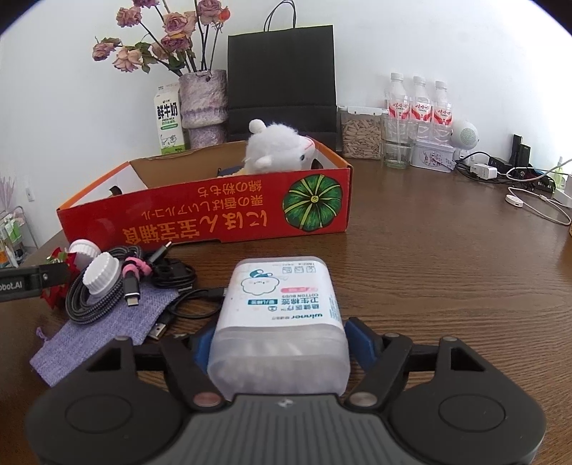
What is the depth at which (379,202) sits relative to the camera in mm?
349

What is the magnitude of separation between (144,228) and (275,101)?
1.483ft

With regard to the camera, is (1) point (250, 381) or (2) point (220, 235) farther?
(2) point (220, 235)

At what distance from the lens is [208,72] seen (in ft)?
1.64

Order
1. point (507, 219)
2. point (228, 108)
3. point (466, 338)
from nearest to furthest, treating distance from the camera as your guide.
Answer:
point (466, 338) → point (507, 219) → point (228, 108)

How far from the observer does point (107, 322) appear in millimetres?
162

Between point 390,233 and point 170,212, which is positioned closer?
point 170,212

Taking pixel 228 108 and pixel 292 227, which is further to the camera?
pixel 228 108

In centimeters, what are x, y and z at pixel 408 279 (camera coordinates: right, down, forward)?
(10.3, 1.7, 20.9)

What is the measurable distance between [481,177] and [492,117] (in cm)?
24.9

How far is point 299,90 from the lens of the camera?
507 mm

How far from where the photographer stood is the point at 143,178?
42.1 cm

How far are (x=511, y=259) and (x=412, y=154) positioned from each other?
37.0 centimetres

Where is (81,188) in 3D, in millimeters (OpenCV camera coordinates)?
(-898, -306, 876)

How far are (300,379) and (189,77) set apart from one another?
0.67 meters

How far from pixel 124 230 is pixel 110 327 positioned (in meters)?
0.12

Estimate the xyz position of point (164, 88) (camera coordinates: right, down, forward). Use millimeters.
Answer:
(-336, -466, 562)

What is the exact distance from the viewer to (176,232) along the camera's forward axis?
251mm

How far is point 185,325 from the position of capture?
177 mm

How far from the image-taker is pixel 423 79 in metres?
0.49

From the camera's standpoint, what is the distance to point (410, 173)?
48.1 cm

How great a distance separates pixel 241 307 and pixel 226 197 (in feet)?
0.48

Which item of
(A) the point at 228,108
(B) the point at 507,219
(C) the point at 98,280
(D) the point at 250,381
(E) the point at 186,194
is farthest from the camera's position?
(A) the point at 228,108
